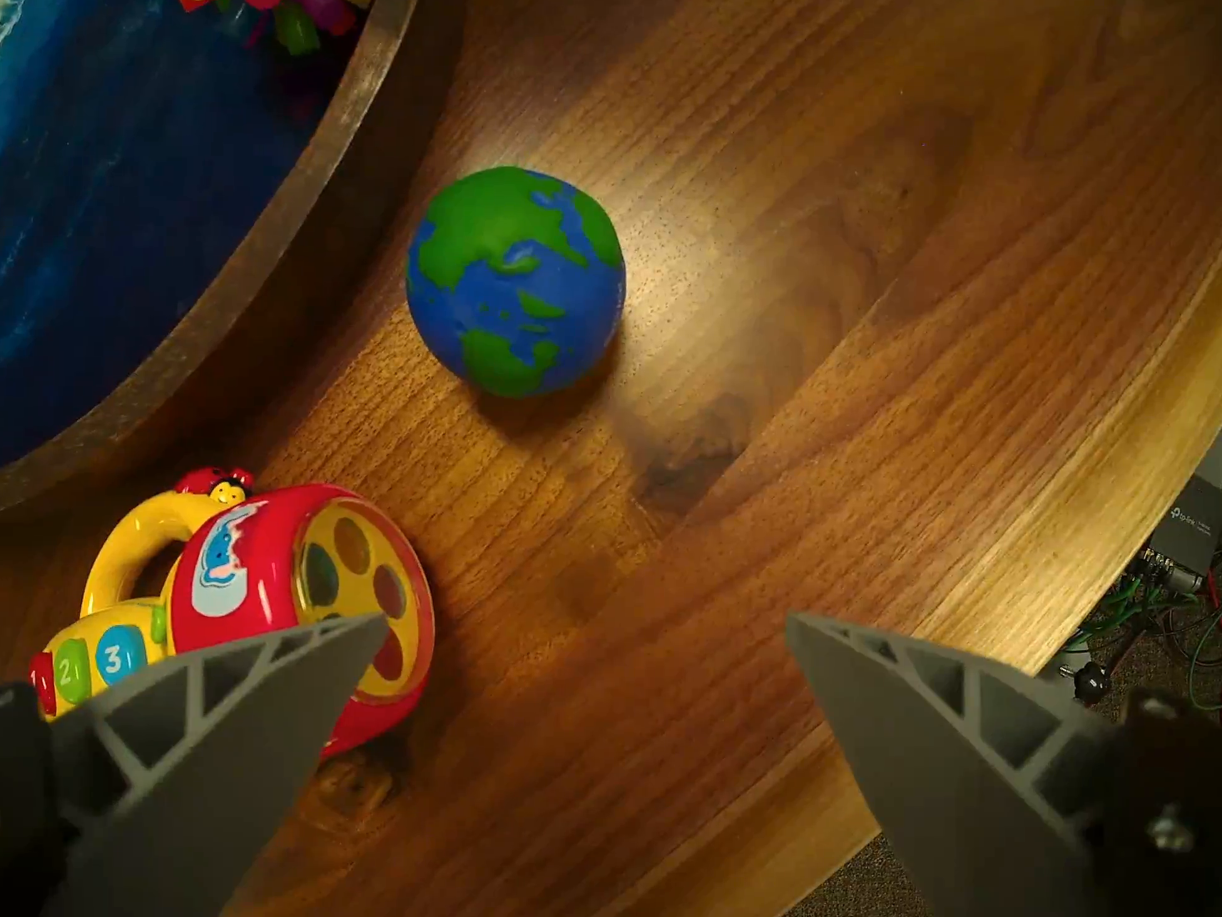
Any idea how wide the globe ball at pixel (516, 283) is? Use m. About 0.060 meters, judging by the image.
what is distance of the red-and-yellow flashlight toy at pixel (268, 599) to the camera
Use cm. Estimated at 13.9 centimeters.
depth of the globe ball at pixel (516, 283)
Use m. The globe ball at pixel (516, 283) sits about 0.149 meters away.
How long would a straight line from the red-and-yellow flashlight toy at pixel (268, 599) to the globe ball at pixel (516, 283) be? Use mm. About 97 millimeters, straight-line.
